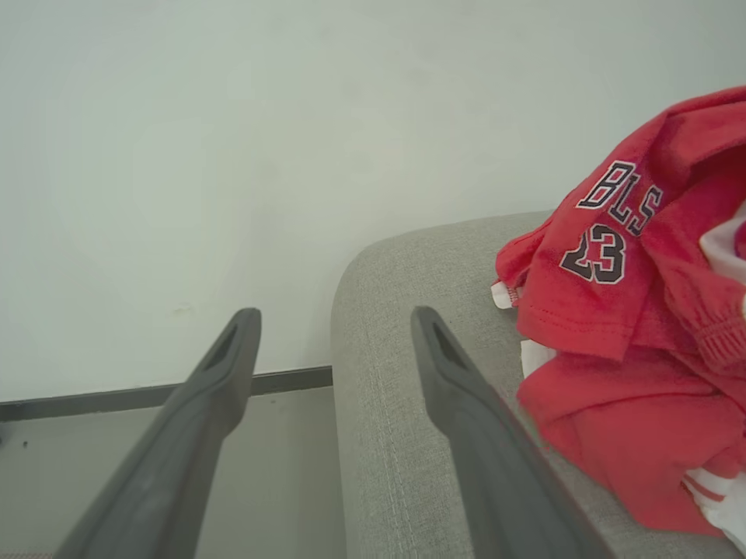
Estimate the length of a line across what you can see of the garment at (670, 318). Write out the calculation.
True size ≈ 18.7 cm
Endpoints: (670, 107), (670, 529)
Size in pixels = 529 - 107 = 422 px
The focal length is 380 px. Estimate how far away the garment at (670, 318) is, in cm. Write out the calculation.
Distance = focal length · true size / size in pixels = 380 · 18.7 / 422 = 16.8 cm
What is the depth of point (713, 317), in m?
0.142
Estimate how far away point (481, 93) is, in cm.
43.6
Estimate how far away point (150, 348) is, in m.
0.639
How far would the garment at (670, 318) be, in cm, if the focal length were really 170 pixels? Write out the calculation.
Distance = focal length · true size / size in pixels = 170 · 18.7 / 422 = 7.5 cm
